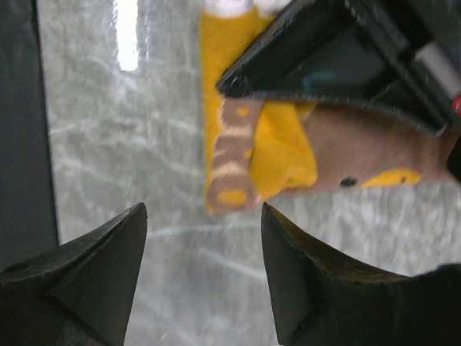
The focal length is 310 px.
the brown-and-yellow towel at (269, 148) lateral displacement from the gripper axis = 3.9 cm to the right
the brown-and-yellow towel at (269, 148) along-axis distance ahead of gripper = 5.3 cm
